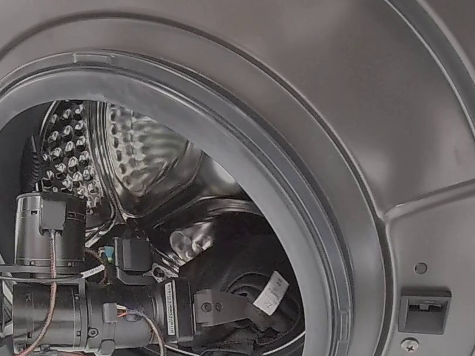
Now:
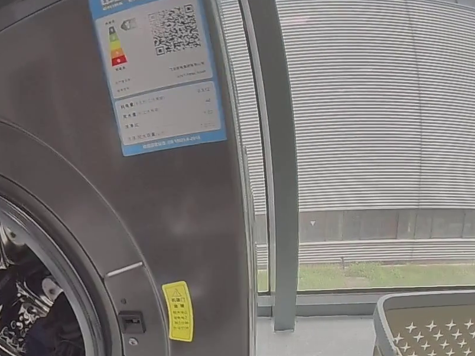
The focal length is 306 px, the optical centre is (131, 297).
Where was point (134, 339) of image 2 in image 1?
[414, 342]
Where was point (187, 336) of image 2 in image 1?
out of view
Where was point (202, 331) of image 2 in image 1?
out of view
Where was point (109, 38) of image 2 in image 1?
out of view
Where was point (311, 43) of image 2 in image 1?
out of view
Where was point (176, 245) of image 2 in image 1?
out of view
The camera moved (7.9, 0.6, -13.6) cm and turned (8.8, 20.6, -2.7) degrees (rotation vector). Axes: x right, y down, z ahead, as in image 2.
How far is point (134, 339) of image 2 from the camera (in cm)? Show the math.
In image 1: (414, 342)
Lens distortion: too large to triangulate
Depth ≈ 27.8 cm
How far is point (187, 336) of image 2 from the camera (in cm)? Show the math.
In image 1: out of view, so can't triangulate
Depth ≈ 24.7 cm
